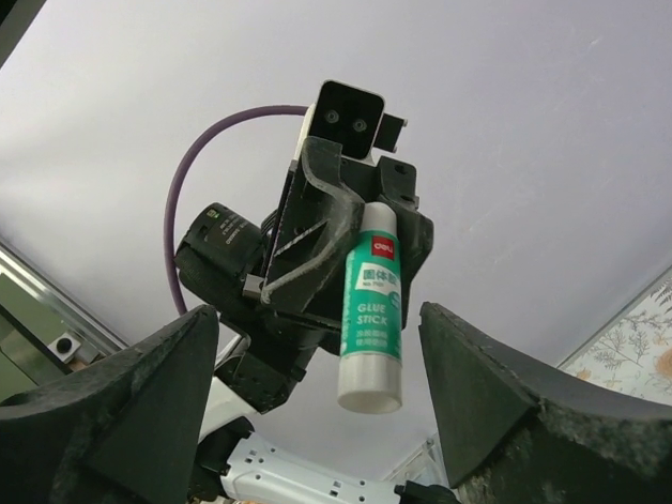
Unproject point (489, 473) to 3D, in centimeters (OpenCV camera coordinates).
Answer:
(3.0, 4.3, 8.9)

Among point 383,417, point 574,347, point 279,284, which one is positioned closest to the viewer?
point 279,284

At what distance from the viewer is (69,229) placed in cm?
73.8

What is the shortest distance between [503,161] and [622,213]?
19.7 cm

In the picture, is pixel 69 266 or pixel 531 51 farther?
pixel 69 266

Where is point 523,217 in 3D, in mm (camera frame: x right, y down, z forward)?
(284, -52, 709)

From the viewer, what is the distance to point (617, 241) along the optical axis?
711 mm

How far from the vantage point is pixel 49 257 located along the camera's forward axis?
2.460 feet

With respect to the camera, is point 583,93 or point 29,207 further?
point 29,207

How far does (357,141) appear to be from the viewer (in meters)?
0.298

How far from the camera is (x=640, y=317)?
61.6 centimetres

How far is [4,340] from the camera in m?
0.686

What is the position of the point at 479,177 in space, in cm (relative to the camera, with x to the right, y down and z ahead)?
(21.4, -11.2, 69.9)

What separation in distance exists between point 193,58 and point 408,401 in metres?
0.641

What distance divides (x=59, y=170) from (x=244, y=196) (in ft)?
0.986

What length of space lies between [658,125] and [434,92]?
0.323m

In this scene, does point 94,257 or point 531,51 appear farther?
point 94,257

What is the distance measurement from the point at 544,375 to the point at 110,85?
760 mm

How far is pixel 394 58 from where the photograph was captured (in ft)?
2.185

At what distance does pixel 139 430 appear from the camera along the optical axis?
0.086 m

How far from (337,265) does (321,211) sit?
51 millimetres

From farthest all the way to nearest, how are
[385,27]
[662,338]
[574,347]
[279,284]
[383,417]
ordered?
[383,417], [574,347], [385,27], [662,338], [279,284]

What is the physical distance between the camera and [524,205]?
70.5cm
